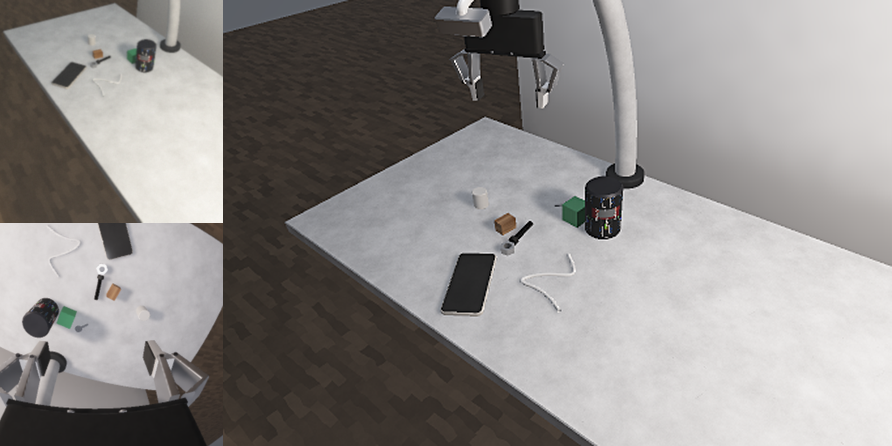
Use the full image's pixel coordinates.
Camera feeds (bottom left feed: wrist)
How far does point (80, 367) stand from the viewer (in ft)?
1.94

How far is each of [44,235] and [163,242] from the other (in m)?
0.33

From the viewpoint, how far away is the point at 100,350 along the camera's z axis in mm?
554

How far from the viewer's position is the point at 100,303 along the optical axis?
46.8cm

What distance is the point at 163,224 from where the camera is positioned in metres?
0.36

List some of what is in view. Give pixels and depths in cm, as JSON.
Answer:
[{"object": "cube", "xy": [66, 318], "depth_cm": 43.9}, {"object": "phone", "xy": [113, 229], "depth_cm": 35.8}, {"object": "key", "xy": [80, 328], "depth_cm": 50.1}, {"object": "block", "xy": [113, 292], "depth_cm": 42.7}, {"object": "nut", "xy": [101, 272], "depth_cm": 40.9}, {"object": "can", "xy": [40, 318], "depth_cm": 36.1}]

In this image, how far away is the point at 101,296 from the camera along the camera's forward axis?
458mm

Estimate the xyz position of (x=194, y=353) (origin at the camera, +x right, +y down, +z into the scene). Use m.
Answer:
(0.326, 0.094, 0.611)

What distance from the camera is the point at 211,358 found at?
1600 millimetres

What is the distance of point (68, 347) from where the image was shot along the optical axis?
541 mm

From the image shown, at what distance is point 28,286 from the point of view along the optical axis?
1.394 feet

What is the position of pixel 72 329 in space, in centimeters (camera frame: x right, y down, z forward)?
(-12.1, -1.4, 50.6)
